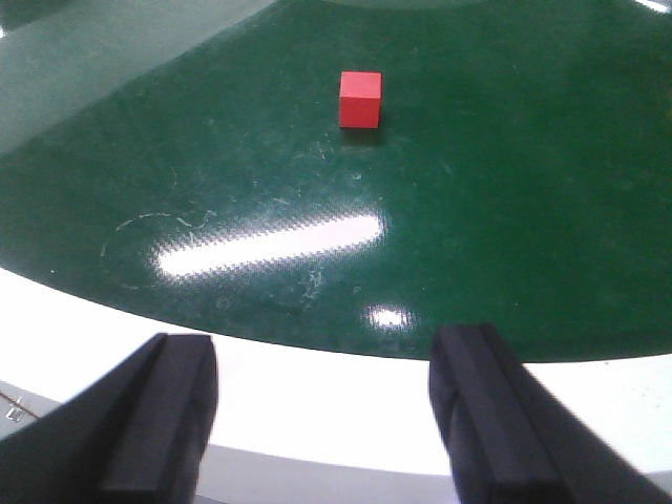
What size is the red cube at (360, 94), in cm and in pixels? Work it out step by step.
True span: about 5.0 cm
Edge pixels: (360, 71), (360, 128)
Span in the image = 128 - 71 = 57 px
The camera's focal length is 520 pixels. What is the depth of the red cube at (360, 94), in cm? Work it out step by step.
Distance from the camera = focal length * true span / span in the image = 520 * 5.0 / 57 = 45.6 cm
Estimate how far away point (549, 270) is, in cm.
37.5
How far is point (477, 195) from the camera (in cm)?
41.9
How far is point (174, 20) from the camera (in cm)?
58.9
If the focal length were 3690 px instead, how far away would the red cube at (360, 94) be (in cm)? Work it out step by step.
Distance from the camera = focal length * true span / span in the image = 3690 * 5.0 / 57 = 323.7 cm
